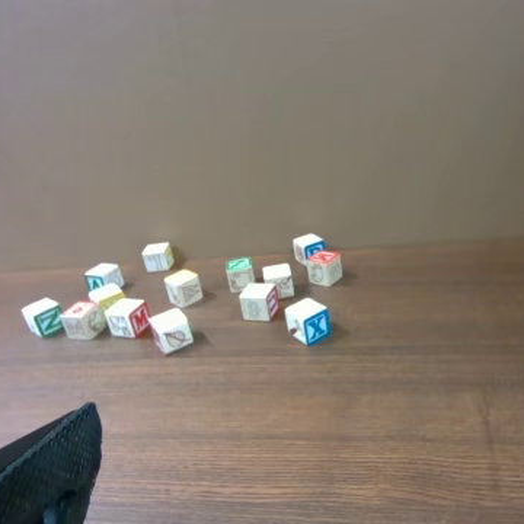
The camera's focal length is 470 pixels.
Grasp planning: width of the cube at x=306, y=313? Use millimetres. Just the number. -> 43
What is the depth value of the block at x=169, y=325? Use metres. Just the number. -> 0.456
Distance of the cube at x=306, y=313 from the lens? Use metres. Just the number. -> 0.448
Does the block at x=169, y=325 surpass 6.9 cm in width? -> no
